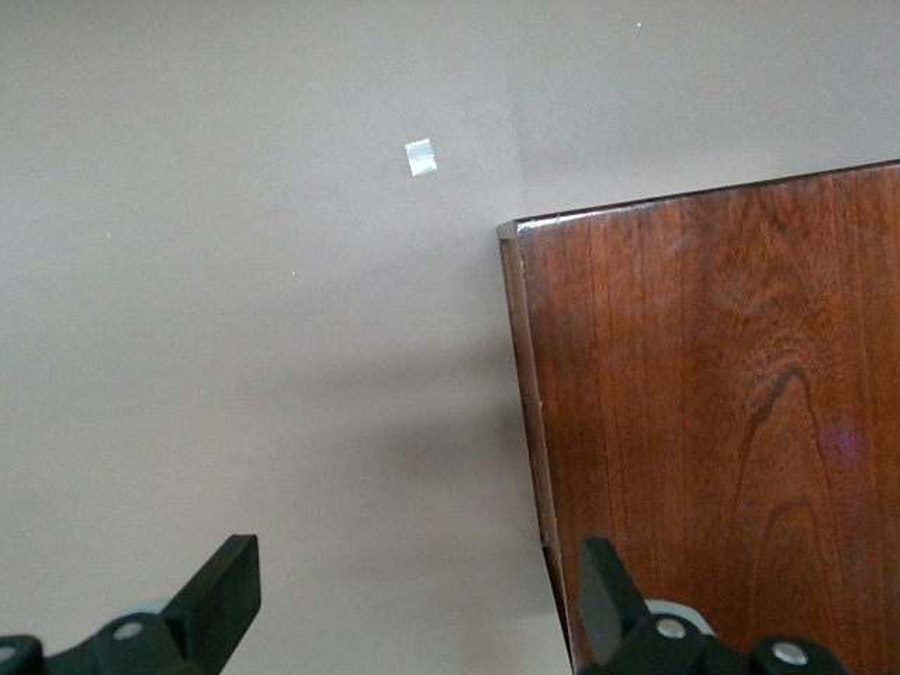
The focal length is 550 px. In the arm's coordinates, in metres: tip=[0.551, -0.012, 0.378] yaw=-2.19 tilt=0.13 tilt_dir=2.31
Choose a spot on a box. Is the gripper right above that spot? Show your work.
Box: at (717, 423)
Spot straight below the gripper: (454, 325)
Offset right in the picture ≈ 0.171 m
Offset up in the picture ≈ -0.028 m
Picture right, in the arm's axes = (cos(yaw), sin(yaw)) = (cos(-2.19), sin(-2.19)) = (-0.580, -0.814)
Picture up, in the arm's axes = (-sin(yaw), cos(yaw)) = (0.814, -0.580)
Move = offset right × picture right + offset up × picture up = 0.171 × (-0.580, -0.814) + (-0.028) × (0.814, -0.580) = (-0.122, -0.123) m
Target = tip + move = (0.551, -0.012) + (-0.122, -0.123) = (0.429, -0.135) m
Distance to move = √((-0.122)² + (-0.123)²) = 0.173 m
Lined up (within 0.02 m)? 0.173 ≥ 0.02, so no
